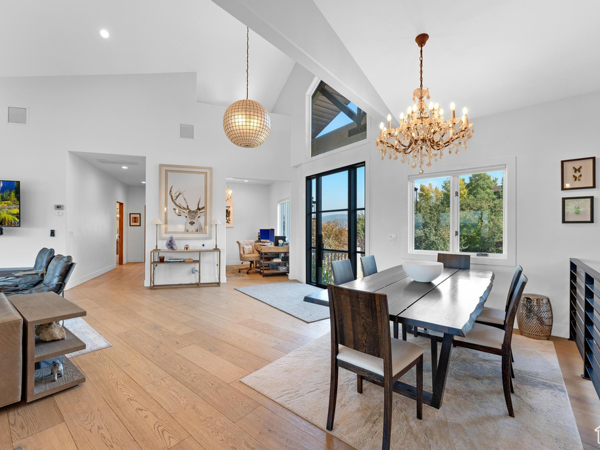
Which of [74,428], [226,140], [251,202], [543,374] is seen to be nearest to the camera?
[74,428]

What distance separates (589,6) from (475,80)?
97 cm

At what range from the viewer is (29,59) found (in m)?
4.34

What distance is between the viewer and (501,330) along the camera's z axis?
6.90ft

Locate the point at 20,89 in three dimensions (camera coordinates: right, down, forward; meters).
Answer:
(-4.81, -2.32, 4.59)

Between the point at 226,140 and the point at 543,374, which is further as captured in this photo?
the point at 226,140

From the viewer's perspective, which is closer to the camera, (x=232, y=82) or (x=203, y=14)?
(x=203, y=14)

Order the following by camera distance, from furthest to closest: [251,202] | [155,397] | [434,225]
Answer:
[251,202], [434,225], [155,397]

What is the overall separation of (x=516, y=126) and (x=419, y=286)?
246cm

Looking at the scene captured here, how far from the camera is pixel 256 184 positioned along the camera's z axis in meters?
9.09

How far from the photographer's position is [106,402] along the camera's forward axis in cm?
186

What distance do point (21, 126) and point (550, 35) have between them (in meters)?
7.11

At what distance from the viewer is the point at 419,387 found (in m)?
1.75

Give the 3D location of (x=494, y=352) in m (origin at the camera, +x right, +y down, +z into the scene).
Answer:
(1.28, 0.84, 1.93)

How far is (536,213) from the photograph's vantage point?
3.30m

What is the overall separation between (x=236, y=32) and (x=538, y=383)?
6.44 metres

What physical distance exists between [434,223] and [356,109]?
2.36 metres

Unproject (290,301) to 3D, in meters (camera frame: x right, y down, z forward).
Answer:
(-0.16, 1.22, 4.47)

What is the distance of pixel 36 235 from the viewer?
465 centimetres

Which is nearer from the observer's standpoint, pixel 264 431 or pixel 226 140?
pixel 264 431

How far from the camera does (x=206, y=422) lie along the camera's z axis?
1.70 metres

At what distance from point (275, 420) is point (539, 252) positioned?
3.35 m

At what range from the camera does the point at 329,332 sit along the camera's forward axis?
10.7ft
